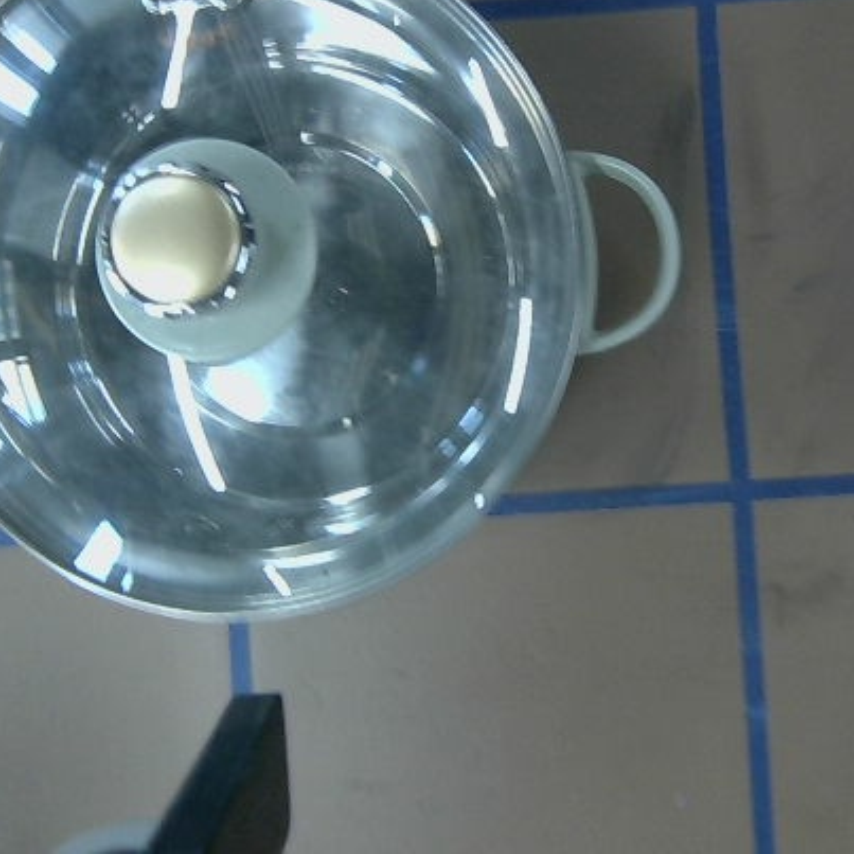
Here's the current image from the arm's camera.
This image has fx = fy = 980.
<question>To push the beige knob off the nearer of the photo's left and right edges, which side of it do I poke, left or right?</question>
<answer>right</answer>
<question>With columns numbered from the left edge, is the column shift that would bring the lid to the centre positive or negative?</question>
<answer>positive</answer>
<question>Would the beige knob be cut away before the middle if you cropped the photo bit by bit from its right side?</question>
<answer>no</answer>
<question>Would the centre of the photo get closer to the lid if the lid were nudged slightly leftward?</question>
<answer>no</answer>
